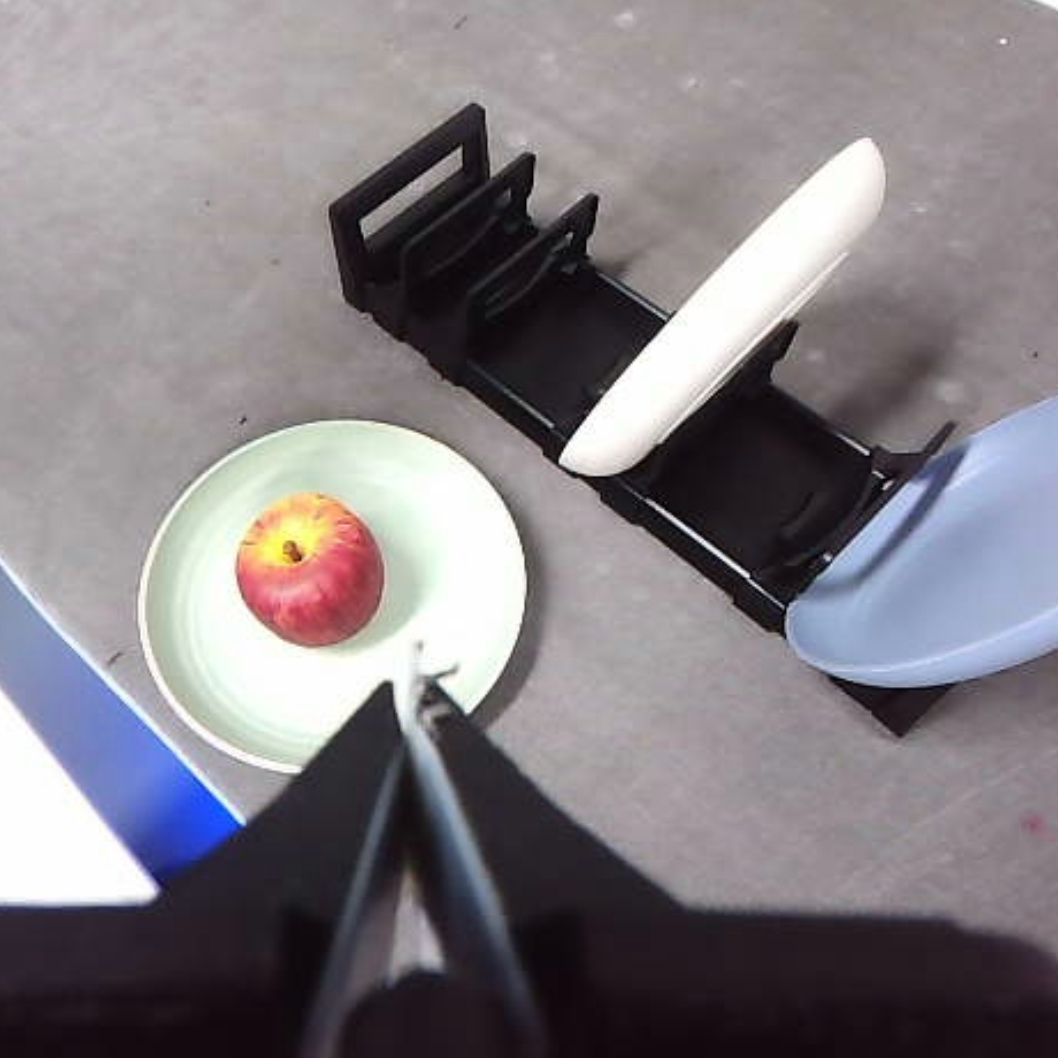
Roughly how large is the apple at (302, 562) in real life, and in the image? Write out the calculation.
Physical size: about 7.5 cm
Edges: (257, 517), (364, 624)
Size in the image = sqrt((364 - 257)^2 + (624 - 517)^2) = 151 px
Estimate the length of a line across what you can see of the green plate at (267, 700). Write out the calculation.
Physical size: about 19.9 cm
Edges: (146, 649), (511, 522)
Size in the image = sqrt((511 - 146)^2 + (649 - 522)^2) = 386 px
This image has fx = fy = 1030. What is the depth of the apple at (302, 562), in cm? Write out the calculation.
Distance = focal length * physical size / size in the image = 1030 * 7.5 / 151 = 51.2 cm
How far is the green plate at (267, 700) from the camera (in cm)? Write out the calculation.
Distance = focal length * physical size / size in the image = 1030 * 19.9 / 386 = 53.1 cm
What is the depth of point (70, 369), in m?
0.64
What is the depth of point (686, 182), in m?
0.69
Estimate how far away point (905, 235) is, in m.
0.65
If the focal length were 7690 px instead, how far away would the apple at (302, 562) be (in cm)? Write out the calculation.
Distance = focal length * physical size / size in the image = 7690 * 7.5 / 151 = 382.0 cm
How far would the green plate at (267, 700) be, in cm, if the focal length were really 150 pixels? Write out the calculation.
Distance = focal length * physical size / size in the image = 150 * 19.9 / 386 = 7.7 cm
